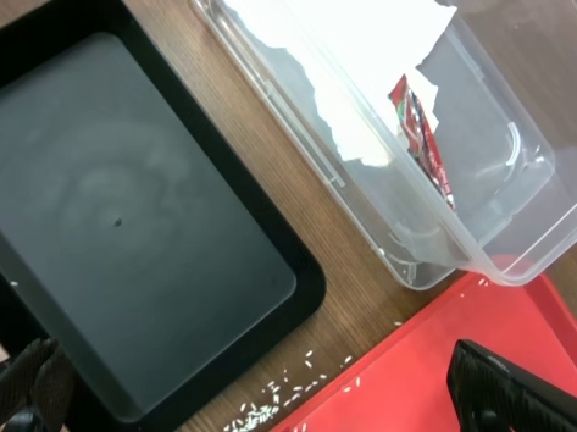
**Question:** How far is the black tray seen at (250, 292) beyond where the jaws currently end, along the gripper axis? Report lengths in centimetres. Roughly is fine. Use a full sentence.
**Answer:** The along-axis distance from the fingertips to the black tray seen at (250, 292) works out to 18cm.

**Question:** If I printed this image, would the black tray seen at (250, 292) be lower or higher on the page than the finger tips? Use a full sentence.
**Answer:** In the image, the black tray seen at (250, 292) appears higher than the finger tips.

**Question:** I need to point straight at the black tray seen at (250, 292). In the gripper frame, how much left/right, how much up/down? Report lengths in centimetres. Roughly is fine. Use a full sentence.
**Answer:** The alignment correction needed for the black tray seen at (250, 292) in the gripper frame is 1cm left and 11cm down.

